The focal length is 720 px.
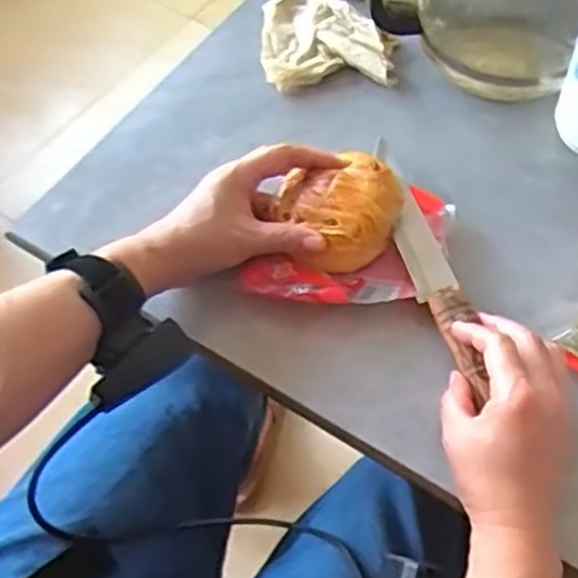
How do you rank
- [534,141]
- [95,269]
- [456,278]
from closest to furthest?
[95,269], [456,278], [534,141]

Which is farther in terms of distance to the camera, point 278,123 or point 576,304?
point 278,123

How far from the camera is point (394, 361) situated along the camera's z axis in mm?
500

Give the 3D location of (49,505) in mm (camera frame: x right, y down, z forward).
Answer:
(-164, 150, 526)

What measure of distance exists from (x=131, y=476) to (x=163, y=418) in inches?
1.98

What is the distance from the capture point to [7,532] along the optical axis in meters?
0.51

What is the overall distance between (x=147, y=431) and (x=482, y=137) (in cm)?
35.6

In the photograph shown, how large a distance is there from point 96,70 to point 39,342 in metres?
1.33

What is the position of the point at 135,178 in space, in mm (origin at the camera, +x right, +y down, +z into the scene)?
(-119, -88, 586)

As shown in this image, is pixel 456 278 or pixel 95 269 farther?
pixel 456 278

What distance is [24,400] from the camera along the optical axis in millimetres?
418

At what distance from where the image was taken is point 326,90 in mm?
616

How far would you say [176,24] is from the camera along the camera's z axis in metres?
1.61

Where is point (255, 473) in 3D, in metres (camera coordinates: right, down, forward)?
(-0.045, 0.267, 1.063)

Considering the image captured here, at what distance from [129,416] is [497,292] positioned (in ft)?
0.97

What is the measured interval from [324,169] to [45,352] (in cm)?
22.2

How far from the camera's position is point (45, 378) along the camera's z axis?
425mm

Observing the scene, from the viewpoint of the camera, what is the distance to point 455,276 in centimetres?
51.5

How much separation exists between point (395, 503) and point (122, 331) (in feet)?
0.82

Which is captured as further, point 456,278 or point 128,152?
point 128,152

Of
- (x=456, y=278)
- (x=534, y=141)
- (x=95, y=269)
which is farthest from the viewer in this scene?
(x=534, y=141)

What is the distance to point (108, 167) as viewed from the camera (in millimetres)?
581

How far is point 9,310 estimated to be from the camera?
410 mm
